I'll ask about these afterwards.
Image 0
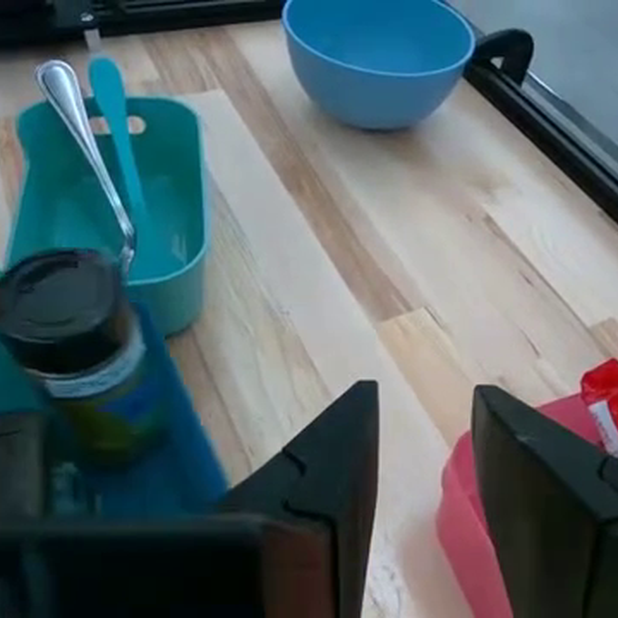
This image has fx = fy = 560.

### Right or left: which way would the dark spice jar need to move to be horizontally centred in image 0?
right

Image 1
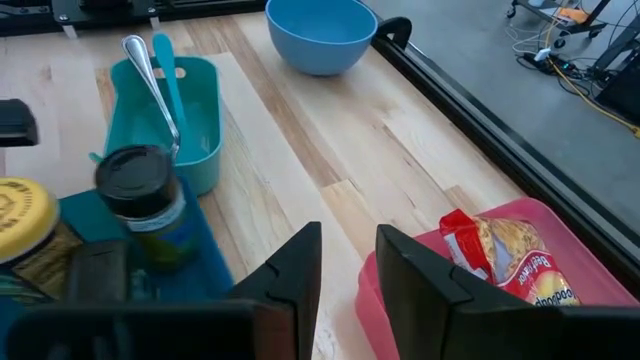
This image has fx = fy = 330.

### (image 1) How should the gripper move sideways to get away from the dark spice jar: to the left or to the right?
right

